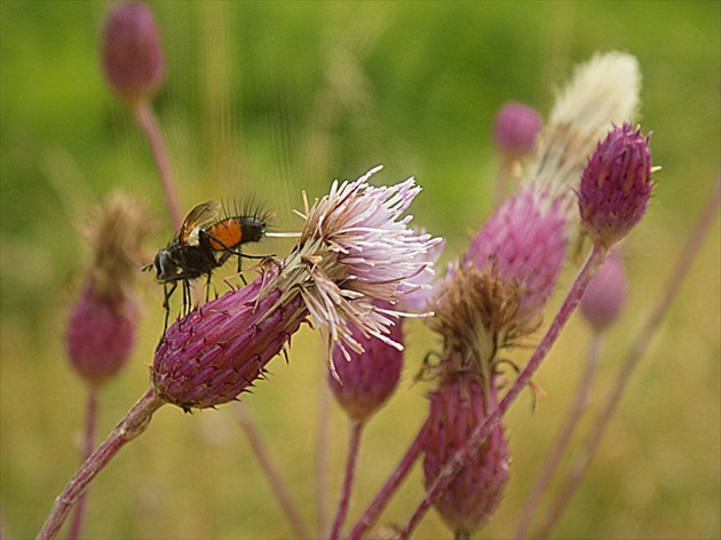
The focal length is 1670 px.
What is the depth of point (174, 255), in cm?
13.8
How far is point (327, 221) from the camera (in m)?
0.13
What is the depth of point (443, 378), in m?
0.15
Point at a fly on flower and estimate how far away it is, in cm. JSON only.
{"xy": [205, 248], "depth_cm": 13.6}
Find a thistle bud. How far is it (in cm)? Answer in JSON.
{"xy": [109, 291], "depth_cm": 17.6}
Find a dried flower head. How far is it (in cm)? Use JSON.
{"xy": [295, 290], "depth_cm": 12.6}
